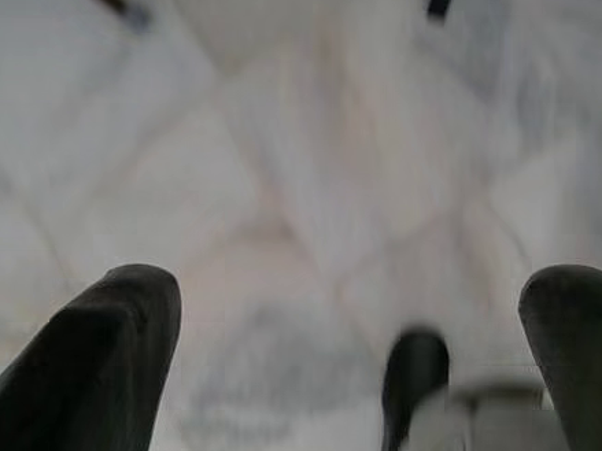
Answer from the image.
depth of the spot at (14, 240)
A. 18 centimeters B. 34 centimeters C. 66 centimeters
C.
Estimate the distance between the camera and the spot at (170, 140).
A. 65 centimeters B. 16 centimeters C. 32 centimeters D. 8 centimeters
A.
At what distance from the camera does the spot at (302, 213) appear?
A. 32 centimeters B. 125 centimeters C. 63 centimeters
C.
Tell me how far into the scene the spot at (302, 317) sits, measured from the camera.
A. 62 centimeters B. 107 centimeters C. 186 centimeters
A.
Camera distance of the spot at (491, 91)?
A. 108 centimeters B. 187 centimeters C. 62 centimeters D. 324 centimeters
C.
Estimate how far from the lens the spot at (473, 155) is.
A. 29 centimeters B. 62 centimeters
B.
